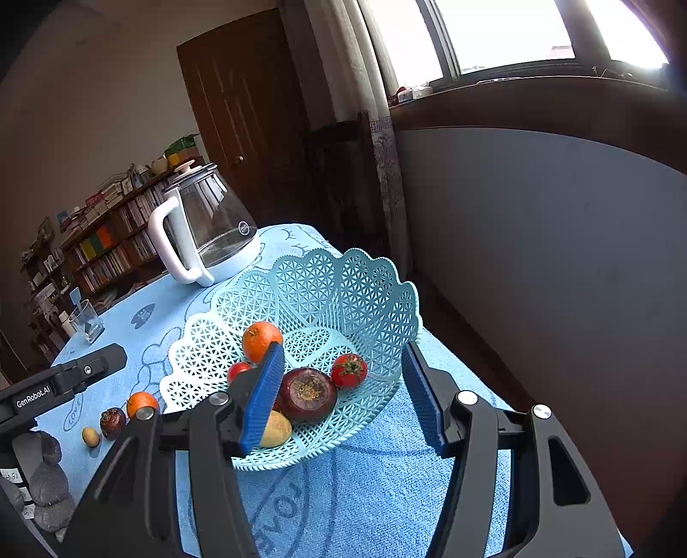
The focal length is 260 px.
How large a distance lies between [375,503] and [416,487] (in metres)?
0.025

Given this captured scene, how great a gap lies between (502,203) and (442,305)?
0.632m

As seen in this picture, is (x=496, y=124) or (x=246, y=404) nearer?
(x=246, y=404)

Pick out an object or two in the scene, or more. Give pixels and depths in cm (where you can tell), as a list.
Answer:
- orange mandarin (260, 341): 21.3 cm
- small red tomato (349, 370): 17.3 cm
- dark purple round fruit (307, 394): 16.3 cm
- small yellowish fruit (275, 428): 14.0 cm
- dark wrinkled fruit (112, 422)

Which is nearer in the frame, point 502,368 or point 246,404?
point 246,404

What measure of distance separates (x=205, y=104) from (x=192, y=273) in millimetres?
1809

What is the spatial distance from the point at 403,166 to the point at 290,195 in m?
1.107

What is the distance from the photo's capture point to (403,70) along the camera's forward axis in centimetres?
88.3

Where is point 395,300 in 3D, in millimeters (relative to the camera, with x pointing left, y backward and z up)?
(-42, -200, -15)

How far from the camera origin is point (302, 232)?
494 millimetres

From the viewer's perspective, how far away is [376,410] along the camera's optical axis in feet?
0.371

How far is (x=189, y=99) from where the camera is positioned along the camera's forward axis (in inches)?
53.26

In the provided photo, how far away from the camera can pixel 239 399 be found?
0.252 ft

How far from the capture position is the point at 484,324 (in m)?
0.802

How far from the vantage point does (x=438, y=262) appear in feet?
3.369

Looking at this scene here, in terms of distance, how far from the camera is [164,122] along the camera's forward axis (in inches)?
53.76

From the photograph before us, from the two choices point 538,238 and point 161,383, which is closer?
point 161,383

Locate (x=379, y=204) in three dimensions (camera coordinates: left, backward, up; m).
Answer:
(-0.171, -1.122, 0.337)
